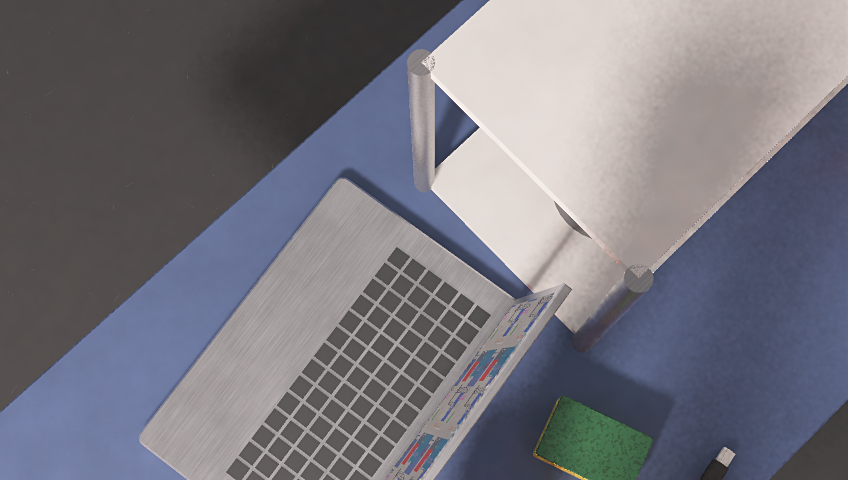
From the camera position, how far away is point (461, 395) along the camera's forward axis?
1065mm

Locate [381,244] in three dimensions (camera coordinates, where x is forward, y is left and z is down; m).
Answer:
(1.186, 0.041, 0.004)

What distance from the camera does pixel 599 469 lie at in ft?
3.650

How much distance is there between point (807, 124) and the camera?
1.221 m

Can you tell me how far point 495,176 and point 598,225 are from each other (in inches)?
13.62

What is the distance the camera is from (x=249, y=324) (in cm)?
117.1

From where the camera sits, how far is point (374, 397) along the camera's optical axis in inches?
45.45

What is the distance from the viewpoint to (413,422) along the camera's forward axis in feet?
3.774

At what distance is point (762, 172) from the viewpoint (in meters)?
1.211

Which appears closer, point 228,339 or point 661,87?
point 661,87

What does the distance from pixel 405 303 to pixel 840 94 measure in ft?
1.570

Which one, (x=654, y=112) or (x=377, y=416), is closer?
(x=654, y=112)

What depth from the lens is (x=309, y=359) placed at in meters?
1.163

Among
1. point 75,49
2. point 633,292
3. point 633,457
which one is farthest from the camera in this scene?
point 75,49

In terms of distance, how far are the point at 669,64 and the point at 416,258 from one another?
37.8 centimetres

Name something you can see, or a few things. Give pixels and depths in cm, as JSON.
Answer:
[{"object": "plug", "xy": [718, 465], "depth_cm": 113.8}]

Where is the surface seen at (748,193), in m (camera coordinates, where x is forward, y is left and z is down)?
(1.207, -0.316, -0.045)

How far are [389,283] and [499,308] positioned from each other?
107 mm
